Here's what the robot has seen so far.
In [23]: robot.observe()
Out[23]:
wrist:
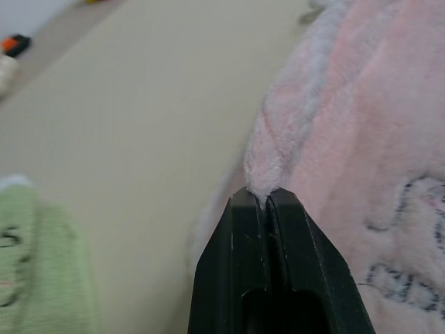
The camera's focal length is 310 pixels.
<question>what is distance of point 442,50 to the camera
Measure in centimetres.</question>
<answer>Estimated at 14.3 centimeters.</answer>
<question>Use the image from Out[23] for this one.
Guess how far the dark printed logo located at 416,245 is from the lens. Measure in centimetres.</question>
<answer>The depth is 9.4 centimeters.</answer>
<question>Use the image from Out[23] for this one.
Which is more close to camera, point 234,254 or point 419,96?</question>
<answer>Point 234,254, I think.</answer>
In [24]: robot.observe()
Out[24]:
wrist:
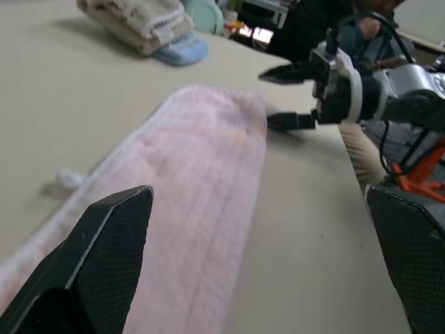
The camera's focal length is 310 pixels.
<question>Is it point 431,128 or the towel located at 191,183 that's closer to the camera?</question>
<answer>Should be the towel located at 191,183.</answer>
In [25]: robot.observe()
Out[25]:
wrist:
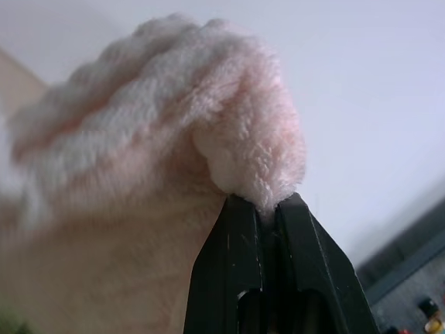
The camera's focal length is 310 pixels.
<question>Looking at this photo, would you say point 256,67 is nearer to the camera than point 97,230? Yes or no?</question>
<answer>yes</answer>
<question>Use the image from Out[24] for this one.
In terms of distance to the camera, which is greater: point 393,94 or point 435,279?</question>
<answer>Probably point 393,94.</answer>
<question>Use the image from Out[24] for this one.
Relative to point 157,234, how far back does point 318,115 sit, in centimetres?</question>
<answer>It's 18.0 centimeters deeper.</answer>
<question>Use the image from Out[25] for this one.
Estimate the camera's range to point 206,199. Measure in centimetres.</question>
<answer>I'd estimate 9.2 centimeters.</answer>
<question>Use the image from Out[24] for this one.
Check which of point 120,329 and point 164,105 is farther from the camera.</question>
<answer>Point 164,105 is the more distant one.</answer>
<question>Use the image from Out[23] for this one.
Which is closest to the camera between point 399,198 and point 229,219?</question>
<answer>Point 229,219 is closer to the camera.</answer>
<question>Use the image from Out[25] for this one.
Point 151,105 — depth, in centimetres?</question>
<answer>Roughly 8.3 centimeters.</answer>
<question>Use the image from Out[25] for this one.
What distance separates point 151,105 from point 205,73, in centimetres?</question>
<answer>roughly 1.7 centimeters</answer>
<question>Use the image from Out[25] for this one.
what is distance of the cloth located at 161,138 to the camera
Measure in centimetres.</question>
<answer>Estimated at 8.6 centimeters.</answer>
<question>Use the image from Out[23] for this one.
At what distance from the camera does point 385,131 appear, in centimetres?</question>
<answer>The depth is 12.4 centimeters.</answer>
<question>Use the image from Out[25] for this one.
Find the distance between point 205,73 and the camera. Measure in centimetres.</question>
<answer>Maybe 8.0 centimeters.</answer>
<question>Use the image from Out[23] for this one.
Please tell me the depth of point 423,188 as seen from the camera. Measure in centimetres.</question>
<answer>That's 10.5 centimeters.</answer>
